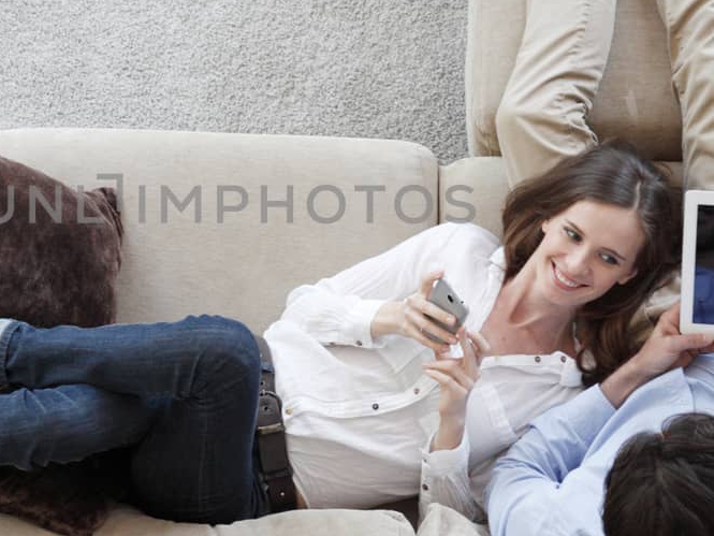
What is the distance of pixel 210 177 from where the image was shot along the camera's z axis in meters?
2.02

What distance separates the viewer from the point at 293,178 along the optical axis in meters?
2.04

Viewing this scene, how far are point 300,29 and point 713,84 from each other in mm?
882

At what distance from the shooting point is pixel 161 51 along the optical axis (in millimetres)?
2528

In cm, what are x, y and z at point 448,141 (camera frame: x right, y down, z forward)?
(18, -25, 253)

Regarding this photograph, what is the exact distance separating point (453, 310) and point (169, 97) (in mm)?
942

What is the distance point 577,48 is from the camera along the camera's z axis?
2.04 m

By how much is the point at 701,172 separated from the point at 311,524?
0.79 m

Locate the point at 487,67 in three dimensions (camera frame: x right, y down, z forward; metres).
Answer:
(0.21, -0.33, 2.12)

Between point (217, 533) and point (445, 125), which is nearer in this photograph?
point (217, 533)

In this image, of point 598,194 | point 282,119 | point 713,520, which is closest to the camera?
point 713,520

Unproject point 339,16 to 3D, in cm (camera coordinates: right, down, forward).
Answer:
(-4, -51, 258)

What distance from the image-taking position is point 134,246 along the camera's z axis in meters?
1.99

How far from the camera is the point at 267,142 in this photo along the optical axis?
2.05m

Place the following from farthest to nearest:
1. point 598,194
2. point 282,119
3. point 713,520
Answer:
point 282,119
point 598,194
point 713,520

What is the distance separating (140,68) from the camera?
8.25 ft

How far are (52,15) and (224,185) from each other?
29.5 inches

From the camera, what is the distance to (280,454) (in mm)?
1922

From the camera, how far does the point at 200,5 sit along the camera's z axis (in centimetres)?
256

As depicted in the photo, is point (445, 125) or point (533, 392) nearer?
point (533, 392)

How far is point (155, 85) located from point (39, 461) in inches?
39.8

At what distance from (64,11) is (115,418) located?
43.0 inches

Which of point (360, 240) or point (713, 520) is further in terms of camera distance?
point (360, 240)
